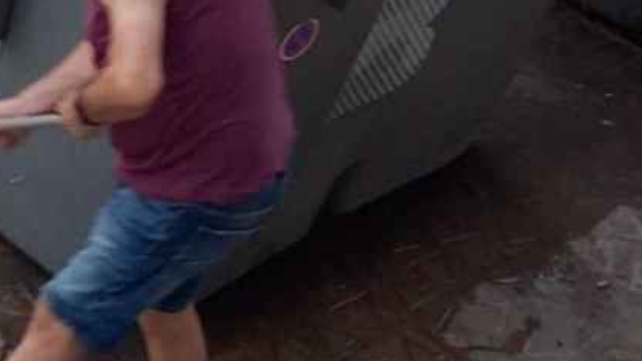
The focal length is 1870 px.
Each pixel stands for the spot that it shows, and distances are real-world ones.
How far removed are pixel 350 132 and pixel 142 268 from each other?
1.06 meters

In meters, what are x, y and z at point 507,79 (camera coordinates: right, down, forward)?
(0.49, -0.27, 4.95)

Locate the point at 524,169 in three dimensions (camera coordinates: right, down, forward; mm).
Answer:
(568, -30, 5263)

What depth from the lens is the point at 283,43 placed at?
3.87 m

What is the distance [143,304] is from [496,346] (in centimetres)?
134

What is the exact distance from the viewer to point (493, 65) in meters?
4.80

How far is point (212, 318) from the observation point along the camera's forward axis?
455 centimetres

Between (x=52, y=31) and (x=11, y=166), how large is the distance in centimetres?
43

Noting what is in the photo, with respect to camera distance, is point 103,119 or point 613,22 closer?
point 103,119

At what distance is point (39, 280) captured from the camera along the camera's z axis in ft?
14.8

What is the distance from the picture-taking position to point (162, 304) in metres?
3.70

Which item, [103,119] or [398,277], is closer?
[103,119]

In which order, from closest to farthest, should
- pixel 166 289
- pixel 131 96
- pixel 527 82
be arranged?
pixel 131 96 < pixel 166 289 < pixel 527 82

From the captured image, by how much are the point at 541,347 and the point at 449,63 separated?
74cm

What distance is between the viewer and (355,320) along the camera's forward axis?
4646 millimetres

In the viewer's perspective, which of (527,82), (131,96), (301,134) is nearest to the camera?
(131,96)

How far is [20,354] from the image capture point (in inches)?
146

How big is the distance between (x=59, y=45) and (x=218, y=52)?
2.87 feet

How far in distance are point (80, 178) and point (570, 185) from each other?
1648mm

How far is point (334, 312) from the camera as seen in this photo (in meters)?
4.65

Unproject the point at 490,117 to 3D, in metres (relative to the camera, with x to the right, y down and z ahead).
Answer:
(0.49, -0.18, 5.39)

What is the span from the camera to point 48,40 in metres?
4.04

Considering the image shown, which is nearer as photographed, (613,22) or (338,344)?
(338,344)
